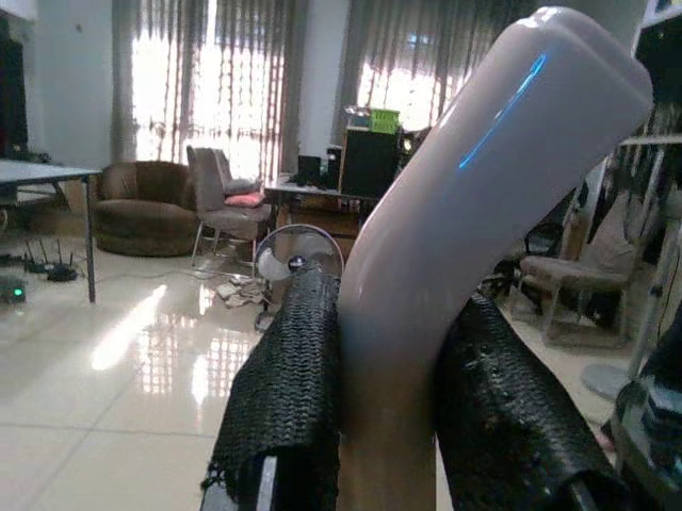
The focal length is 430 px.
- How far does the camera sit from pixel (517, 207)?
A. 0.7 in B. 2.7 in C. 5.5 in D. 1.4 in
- B
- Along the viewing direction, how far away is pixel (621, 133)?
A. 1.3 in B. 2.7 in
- B
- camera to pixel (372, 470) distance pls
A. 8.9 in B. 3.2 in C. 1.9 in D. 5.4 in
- B
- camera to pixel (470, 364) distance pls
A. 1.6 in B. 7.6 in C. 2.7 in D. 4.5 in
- C
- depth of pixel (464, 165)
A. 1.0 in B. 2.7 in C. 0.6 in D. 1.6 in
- B
